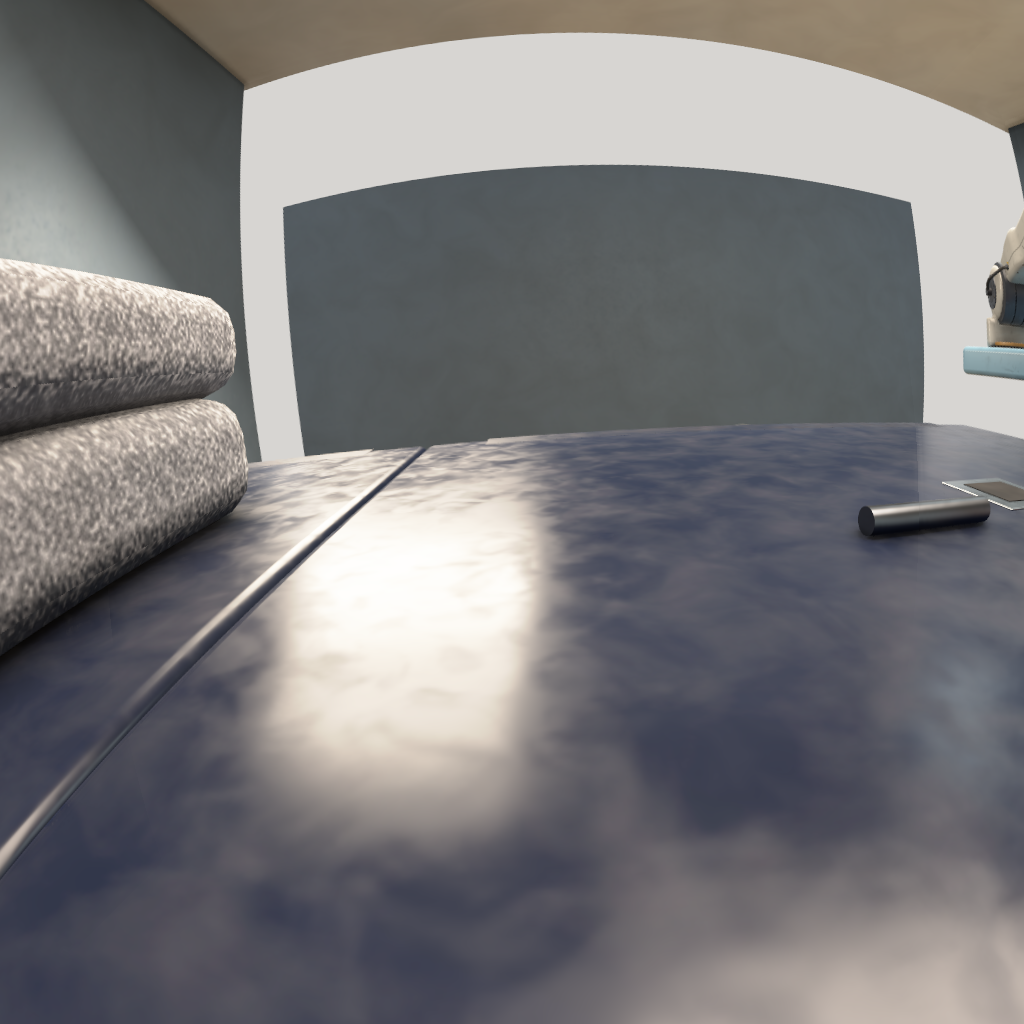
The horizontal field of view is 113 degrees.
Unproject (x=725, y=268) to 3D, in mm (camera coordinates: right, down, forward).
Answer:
(1673, -1908, 3513)

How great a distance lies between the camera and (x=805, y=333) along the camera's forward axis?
3.617m

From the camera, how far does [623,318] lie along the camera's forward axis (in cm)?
366.2

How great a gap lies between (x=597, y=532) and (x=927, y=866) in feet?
0.742

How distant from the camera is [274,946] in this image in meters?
0.063

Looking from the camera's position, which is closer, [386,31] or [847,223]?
[386,31]

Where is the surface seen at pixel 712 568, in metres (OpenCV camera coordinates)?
(0.088, 0.025, 0.215)

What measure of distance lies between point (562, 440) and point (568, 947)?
0.576 m

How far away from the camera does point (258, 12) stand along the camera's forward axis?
1147 millimetres

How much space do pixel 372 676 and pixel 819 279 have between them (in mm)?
4668

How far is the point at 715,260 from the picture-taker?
3500mm

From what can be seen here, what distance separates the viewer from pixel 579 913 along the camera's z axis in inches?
2.84

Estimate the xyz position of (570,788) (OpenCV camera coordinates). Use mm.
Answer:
(13, 62, 104)

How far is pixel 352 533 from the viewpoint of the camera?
310mm

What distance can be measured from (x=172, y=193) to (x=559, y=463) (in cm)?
189.3

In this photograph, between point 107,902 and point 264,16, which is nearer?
point 107,902

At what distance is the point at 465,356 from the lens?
12.389 feet

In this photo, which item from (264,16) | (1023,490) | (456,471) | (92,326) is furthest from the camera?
(264,16)

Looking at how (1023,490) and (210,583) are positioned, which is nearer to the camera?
(210,583)

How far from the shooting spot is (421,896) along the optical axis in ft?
0.254

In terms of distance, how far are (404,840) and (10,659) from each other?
22.0 cm

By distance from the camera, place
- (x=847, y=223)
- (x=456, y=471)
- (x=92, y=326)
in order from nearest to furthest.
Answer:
(x=92, y=326)
(x=456, y=471)
(x=847, y=223)

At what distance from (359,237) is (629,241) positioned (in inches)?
81.92
